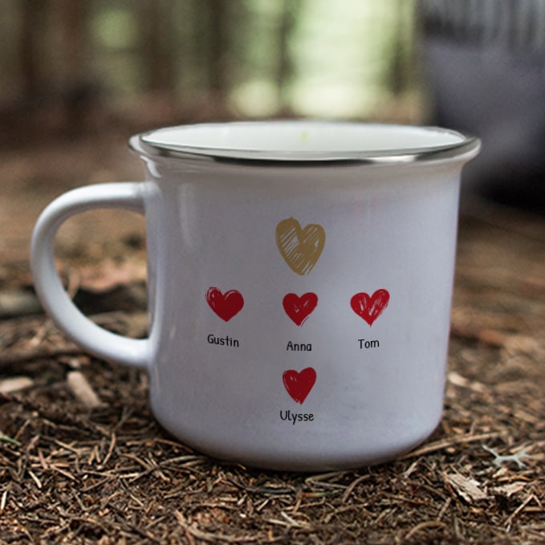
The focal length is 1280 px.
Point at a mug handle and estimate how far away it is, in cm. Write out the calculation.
Location: (54, 282)
Edges: (75, 189), (94, 353)
Size in pixels = sqrt((94 - 75)**2 + (353 - 189)**2) = 165 px
True size ~ 4.3 cm
Depth = focal length * true size / size in pixels = 1280 * 4.3 / 165 = 33.4 cm
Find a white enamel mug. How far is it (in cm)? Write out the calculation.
Location: (285, 284)
Edges: (31, 258), (449, 303)
Size in pixels = sqrt((449 - 31)**2 + (303 - 258)**2) = 420 px
True size ~ 10.2 cm
Depth = focal length * true size / size in pixels = 1280 * 10.2 / 420 = 31.1 cm
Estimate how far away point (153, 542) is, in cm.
29.9
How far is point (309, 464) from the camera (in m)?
0.32
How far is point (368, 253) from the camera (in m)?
0.30
